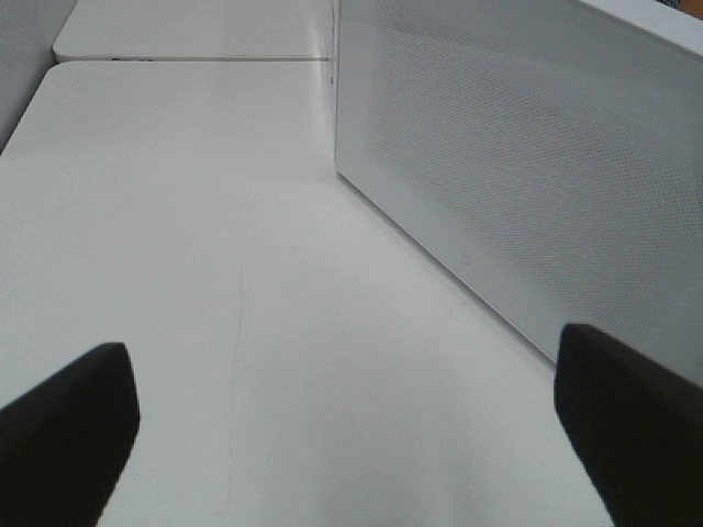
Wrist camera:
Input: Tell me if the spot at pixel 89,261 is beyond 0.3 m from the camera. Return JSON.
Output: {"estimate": true}
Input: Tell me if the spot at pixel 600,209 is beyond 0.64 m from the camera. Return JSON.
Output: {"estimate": false}
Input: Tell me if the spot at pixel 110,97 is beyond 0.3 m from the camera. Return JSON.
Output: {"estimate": true}
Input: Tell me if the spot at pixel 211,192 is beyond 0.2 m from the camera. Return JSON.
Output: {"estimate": true}
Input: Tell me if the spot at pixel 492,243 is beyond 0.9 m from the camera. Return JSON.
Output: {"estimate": false}
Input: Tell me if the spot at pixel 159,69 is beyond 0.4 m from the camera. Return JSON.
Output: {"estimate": true}
